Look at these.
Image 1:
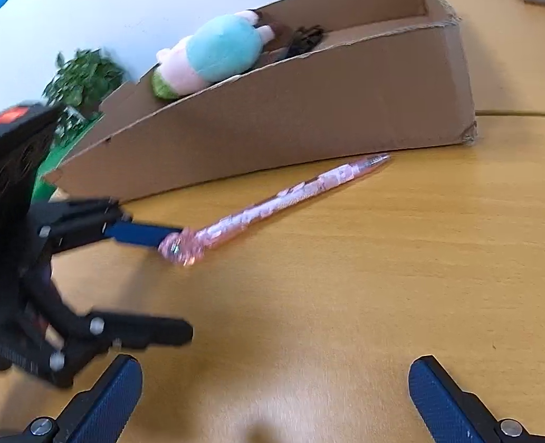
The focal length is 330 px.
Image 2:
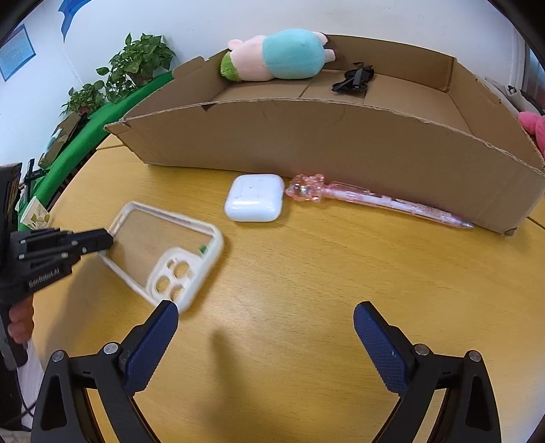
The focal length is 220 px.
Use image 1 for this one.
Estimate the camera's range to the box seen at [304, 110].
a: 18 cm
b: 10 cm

a

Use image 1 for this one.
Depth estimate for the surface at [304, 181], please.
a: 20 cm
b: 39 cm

a

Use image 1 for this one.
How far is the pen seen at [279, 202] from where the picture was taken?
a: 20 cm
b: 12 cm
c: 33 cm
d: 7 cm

a

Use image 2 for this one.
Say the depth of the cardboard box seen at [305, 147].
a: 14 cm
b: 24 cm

a

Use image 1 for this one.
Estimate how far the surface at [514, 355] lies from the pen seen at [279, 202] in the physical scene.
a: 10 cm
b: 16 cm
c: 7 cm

b

